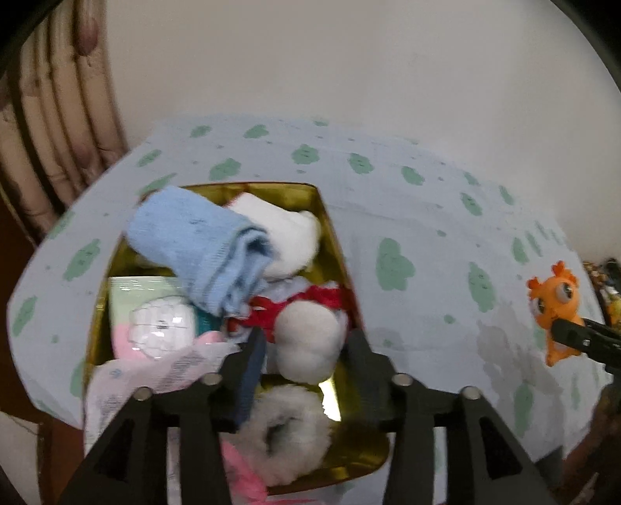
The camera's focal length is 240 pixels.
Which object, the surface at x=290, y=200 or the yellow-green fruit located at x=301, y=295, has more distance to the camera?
Not in frame.
Please tell me whether the surface at x=462, y=294 or the surface at x=123, y=414 is farther from the camera.
The surface at x=462, y=294.
What is the Euclidean distance between the surface at x=433, y=327 and the white plush ball located at x=307, y=339?
0.146 meters.
When you look at this picture and think about how far things are from the camera, which would you say is nearer, the surface at x=408, y=79 or the surface at x=115, y=150?
The surface at x=408, y=79.
